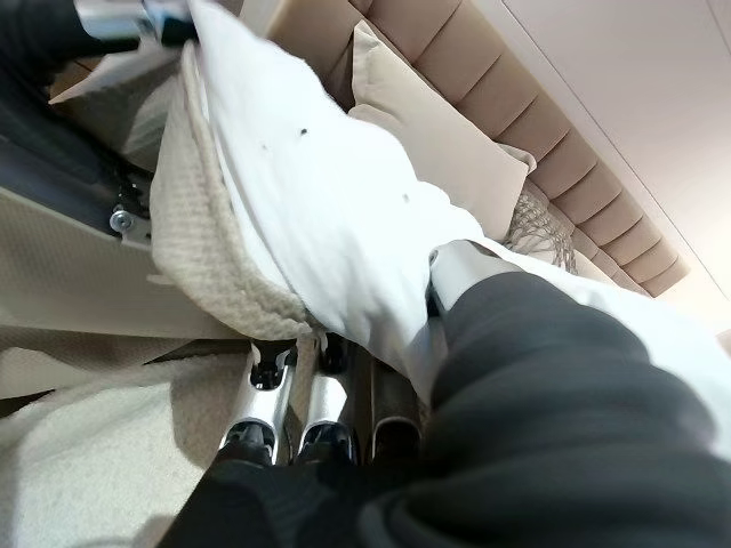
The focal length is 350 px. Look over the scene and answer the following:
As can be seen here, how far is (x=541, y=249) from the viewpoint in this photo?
122.2 cm

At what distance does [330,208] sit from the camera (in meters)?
0.097

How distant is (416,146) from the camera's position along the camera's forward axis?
945 millimetres

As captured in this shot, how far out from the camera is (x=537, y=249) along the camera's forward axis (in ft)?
3.977

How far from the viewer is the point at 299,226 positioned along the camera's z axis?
0.314 ft

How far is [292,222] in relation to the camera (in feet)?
0.314

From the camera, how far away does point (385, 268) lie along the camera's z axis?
97mm
